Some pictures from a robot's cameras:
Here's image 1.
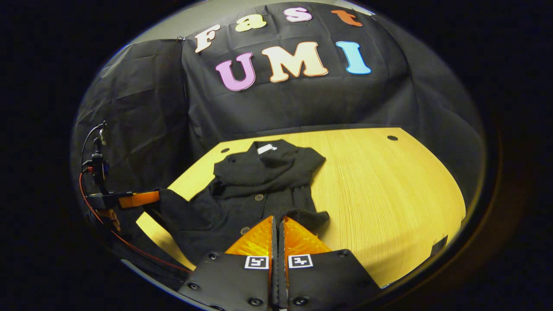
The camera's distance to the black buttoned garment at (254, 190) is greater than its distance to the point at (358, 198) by 8.0 cm.
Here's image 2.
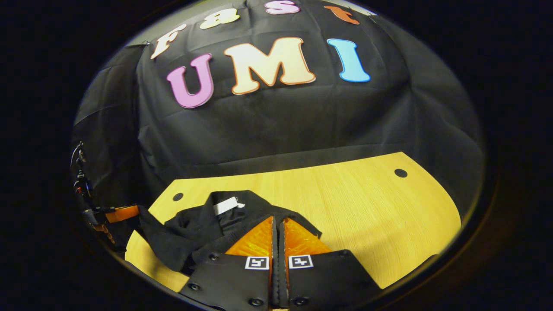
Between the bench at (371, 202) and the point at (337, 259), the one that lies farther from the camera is the bench at (371, 202).
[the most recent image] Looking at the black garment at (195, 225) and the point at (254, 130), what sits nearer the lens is the black garment at (195, 225).
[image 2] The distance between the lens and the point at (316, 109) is 56.2 cm.
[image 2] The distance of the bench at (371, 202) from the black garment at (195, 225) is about 49.1 cm.
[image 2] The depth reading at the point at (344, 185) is 37.9 cm.
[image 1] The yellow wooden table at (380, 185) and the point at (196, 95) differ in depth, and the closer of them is the yellow wooden table at (380, 185).
